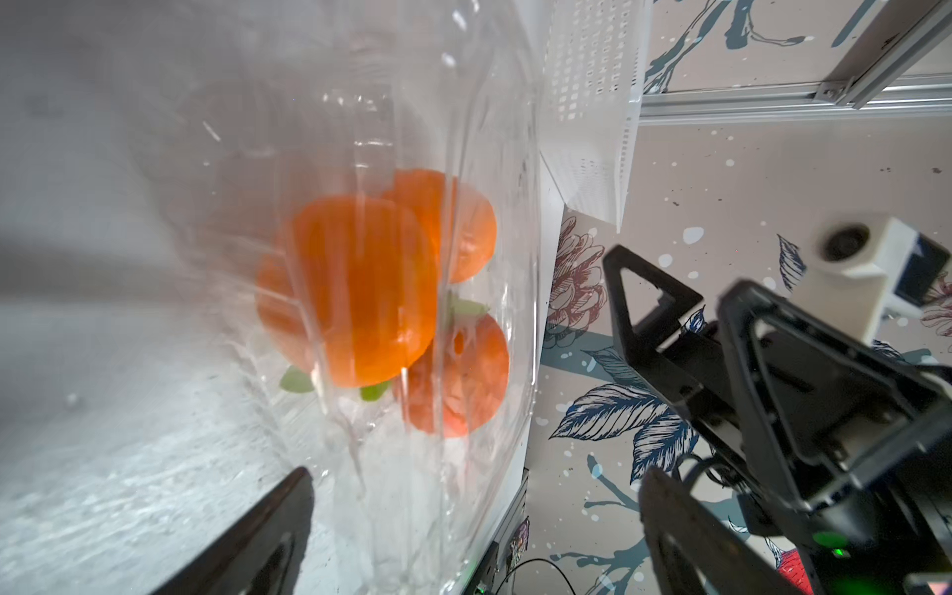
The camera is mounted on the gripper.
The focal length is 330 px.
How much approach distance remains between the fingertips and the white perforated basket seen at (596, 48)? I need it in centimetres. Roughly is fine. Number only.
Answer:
37
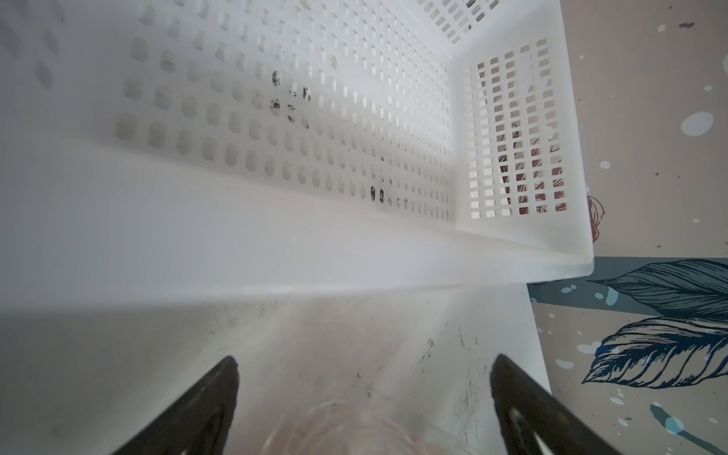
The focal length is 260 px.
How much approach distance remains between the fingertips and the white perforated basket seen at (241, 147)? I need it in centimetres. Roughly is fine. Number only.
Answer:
7
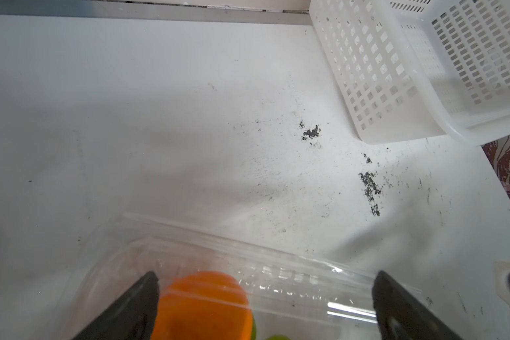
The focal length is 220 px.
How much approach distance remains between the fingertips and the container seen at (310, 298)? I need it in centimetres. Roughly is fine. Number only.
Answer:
5
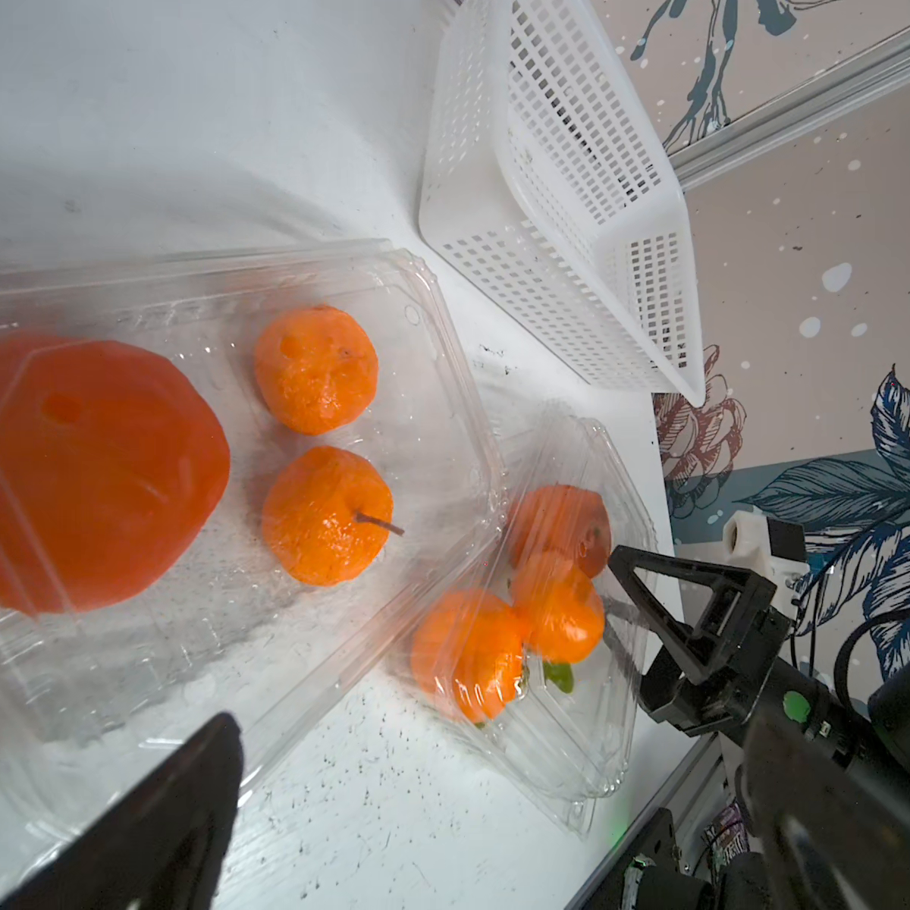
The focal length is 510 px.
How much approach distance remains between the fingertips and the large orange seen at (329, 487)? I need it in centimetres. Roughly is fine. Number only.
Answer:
13
